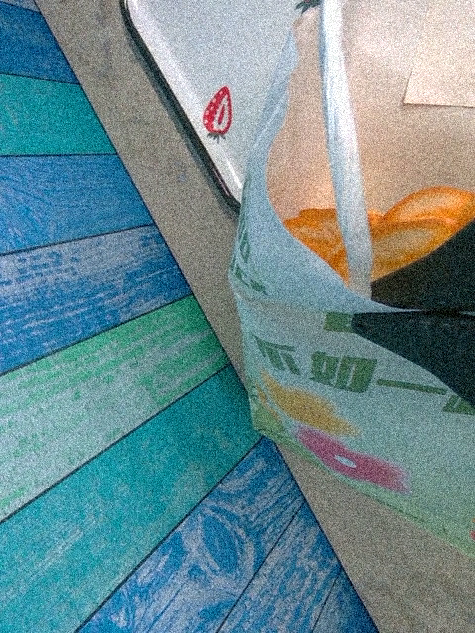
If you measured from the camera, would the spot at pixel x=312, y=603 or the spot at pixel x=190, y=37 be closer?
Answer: spot at pixel x=190, y=37
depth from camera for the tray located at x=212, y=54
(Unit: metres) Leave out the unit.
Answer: 0.331
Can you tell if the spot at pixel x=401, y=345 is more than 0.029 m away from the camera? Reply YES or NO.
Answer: YES
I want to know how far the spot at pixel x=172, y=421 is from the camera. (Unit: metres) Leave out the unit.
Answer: 0.385
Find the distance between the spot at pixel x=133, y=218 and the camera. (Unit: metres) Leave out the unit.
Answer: 0.440
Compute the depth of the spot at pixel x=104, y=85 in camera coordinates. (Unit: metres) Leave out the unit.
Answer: 0.415
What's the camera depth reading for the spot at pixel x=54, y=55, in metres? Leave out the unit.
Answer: 0.444
